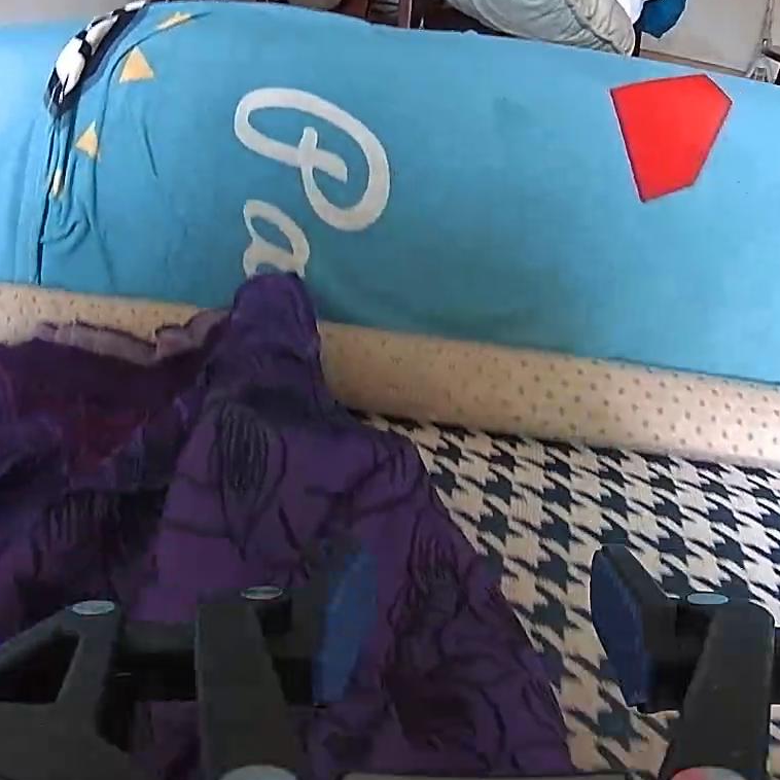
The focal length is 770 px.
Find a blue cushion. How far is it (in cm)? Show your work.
Location: (529, 202)
Edge pixels: (468, 340), (504, 39)
Apparent size = √((504 − 468)² + (340 − 39)²) = 303 px
True size ≈ 14.9 cm
Depth = focal length × true size / apparent size = 770 × 14.9 / 303 = 37.9 cm
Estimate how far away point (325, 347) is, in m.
0.354
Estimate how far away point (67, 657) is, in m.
0.076
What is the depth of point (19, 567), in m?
0.224
